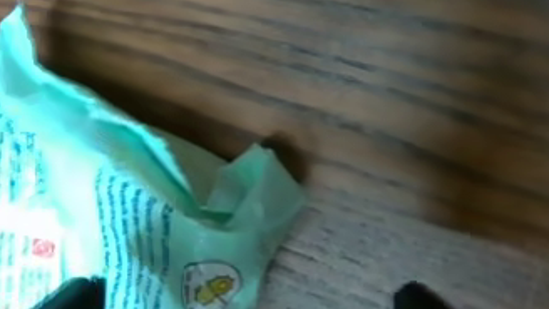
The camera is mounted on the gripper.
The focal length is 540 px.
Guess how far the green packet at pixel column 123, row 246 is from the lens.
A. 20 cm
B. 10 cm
B
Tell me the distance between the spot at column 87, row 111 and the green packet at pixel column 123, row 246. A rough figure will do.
3 cm
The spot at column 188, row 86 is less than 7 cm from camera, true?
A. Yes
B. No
B
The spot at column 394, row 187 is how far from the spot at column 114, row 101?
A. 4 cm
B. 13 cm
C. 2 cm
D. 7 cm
D
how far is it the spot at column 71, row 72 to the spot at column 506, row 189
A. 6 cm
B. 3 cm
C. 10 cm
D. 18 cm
C
